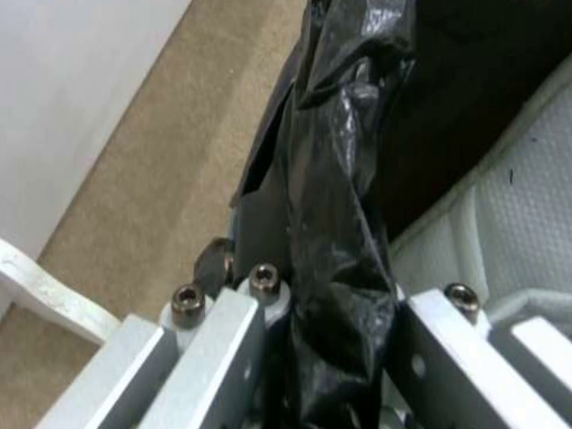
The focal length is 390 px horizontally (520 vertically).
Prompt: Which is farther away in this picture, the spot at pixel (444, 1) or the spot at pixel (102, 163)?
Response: That's the spot at pixel (102, 163).

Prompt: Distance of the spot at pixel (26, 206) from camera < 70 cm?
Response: yes

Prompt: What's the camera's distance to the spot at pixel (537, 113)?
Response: Estimated at 20.6 cm.

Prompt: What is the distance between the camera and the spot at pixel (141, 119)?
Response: 60.1 cm, roughly.

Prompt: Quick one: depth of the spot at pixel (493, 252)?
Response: About 23.3 cm.

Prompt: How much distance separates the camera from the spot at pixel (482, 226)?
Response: Maybe 23.6 cm.

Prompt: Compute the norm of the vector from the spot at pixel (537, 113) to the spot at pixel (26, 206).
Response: Roughly 47.8 cm.

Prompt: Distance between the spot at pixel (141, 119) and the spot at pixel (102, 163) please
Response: approx 8.3 cm

